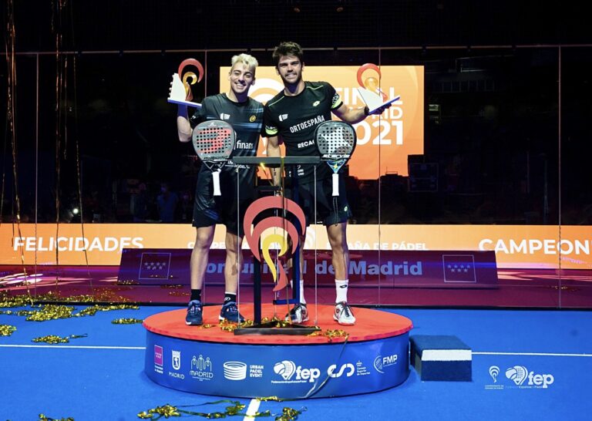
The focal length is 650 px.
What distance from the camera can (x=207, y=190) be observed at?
383cm

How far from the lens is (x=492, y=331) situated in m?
5.20

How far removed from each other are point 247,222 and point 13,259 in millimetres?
4980

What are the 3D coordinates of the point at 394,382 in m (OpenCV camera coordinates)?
(0.53, 0.93, 3.50)

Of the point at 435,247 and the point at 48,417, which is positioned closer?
the point at 48,417

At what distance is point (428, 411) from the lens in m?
3.04

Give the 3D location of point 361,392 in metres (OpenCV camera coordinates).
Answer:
(0.34, 0.95, 3.35)

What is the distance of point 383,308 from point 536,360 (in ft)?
8.34

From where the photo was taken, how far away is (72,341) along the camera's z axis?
4.71 metres

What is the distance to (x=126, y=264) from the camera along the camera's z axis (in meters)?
7.26

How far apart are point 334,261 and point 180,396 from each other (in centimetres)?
122

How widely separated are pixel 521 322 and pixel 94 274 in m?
4.62

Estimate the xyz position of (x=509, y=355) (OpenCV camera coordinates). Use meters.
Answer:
(1.40, 0.95, 4.23)

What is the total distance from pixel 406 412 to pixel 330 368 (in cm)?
44

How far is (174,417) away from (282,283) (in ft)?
2.99

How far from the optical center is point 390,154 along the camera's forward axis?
714 cm

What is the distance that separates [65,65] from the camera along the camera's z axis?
732 centimetres

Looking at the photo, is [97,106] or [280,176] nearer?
[280,176]

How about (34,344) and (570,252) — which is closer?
(34,344)

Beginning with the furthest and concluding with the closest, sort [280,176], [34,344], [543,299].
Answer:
1. [543,299]
2. [34,344]
3. [280,176]

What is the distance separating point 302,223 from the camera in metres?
3.55

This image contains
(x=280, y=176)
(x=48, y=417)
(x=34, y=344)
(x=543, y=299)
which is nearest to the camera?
(x=48, y=417)

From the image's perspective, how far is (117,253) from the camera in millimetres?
7387
